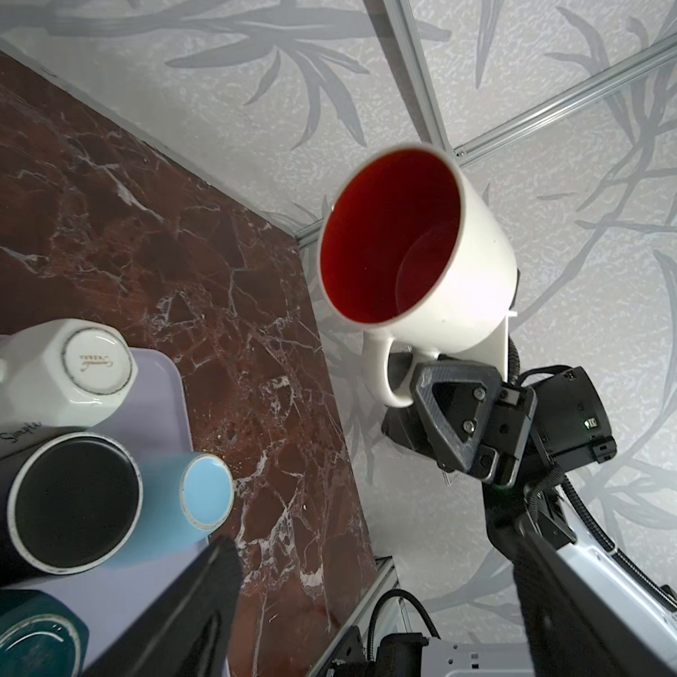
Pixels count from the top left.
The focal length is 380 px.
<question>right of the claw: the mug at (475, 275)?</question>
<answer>yes</answer>
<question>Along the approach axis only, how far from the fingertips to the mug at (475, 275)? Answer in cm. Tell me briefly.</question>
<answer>Roughly 10.4 centimeters ahead of the tips.</answer>
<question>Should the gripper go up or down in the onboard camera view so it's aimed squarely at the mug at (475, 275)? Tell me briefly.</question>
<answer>Up, in the image.</answer>
